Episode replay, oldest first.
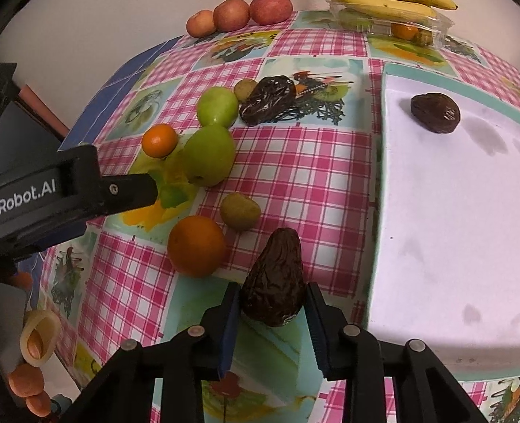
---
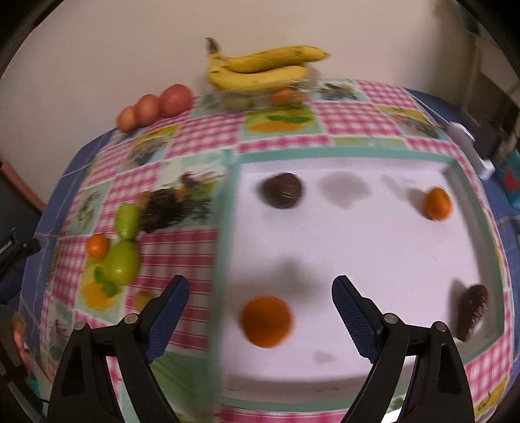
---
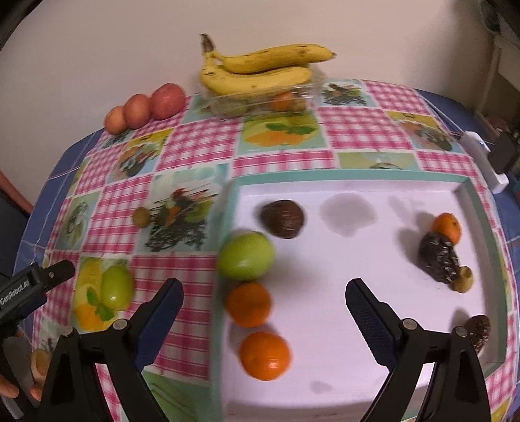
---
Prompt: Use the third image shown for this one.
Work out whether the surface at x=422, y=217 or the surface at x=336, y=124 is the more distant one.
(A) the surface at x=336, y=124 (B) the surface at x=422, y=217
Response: A

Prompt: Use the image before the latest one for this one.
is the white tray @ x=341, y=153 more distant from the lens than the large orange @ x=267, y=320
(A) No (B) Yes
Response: B

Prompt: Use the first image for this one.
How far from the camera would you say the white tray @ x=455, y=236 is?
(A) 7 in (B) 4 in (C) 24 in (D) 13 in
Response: B

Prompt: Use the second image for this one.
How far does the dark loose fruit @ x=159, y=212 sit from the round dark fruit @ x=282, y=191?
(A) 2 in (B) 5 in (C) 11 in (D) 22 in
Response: B

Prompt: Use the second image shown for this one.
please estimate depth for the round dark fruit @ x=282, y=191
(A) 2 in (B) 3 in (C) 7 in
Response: C

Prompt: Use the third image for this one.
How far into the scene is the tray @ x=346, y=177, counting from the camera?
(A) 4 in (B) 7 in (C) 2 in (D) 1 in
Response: B

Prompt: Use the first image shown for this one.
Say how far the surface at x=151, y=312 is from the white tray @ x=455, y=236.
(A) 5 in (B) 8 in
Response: B

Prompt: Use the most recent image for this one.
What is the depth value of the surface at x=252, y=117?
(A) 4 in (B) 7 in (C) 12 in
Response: C

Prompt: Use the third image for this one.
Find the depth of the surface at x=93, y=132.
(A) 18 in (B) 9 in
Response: A

